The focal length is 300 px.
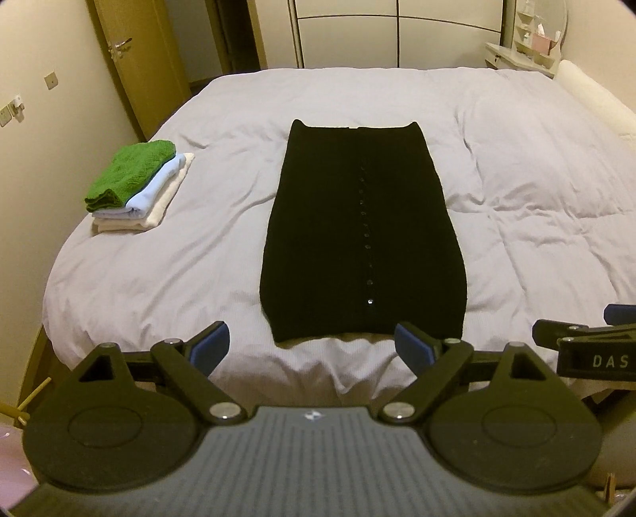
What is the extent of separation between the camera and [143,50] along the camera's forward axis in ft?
4.279

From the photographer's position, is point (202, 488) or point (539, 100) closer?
point (202, 488)

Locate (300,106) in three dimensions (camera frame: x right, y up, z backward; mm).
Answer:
(-49, 552, -990)

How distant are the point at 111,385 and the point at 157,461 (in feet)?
0.104

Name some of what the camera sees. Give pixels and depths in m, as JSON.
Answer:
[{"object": "wooden door", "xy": [135, 60], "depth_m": 1.278}, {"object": "pale bed", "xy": [159, 270], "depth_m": 0.596}, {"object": "long black knit garment", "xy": [360, 235], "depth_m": 0.611}]

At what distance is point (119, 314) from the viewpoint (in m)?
0.519

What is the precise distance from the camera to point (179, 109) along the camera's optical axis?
1.099m

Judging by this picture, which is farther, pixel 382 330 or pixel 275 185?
pixel 275 185

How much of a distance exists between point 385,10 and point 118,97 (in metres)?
1.862

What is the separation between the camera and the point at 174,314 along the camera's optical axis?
21.00 inches

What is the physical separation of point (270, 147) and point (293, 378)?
0.669 m

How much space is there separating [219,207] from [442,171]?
59.6cm

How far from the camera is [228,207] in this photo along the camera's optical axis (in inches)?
27.89

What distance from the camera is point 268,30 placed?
1574mm

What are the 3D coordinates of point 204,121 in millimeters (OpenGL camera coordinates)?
(-412, 511, -981)

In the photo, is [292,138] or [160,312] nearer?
[160,312]

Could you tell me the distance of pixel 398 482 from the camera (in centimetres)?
3.9

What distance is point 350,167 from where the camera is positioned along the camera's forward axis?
2.473ft
